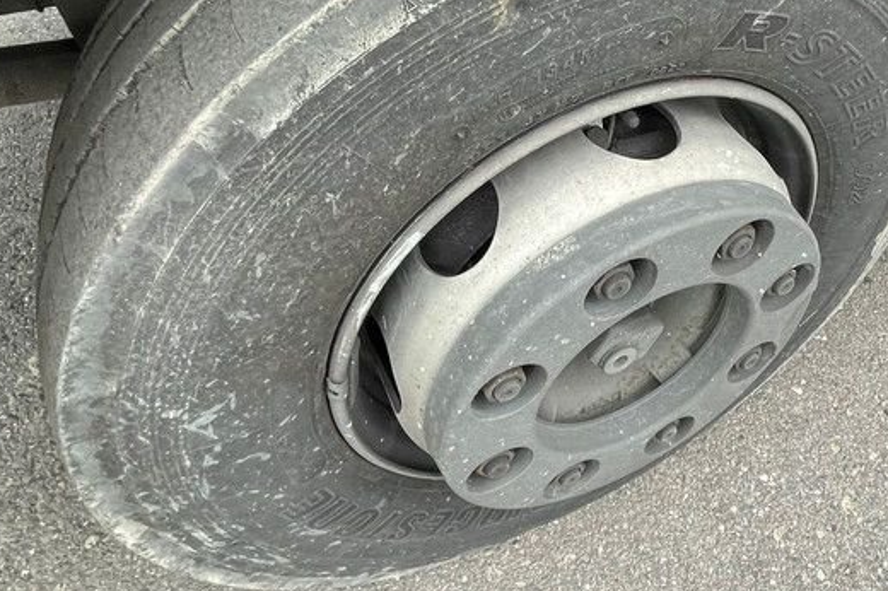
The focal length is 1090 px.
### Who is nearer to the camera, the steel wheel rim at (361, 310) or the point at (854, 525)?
the steel wheel rim at (361, 310)

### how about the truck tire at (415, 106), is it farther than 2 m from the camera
no

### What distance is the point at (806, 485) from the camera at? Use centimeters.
147.7 cm

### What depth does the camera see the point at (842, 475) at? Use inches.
58.7 in

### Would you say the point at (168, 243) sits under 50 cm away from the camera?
no

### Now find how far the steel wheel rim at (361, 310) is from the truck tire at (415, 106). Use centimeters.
21.4 cm

